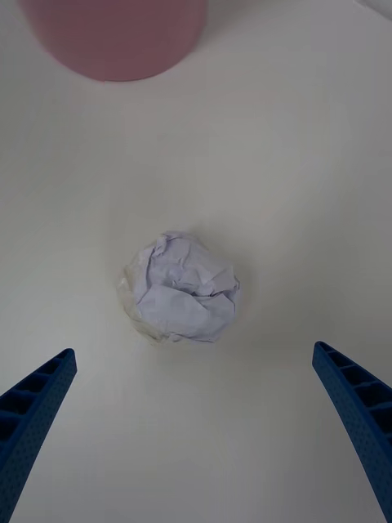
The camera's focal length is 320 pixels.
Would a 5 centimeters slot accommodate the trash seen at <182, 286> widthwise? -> No.
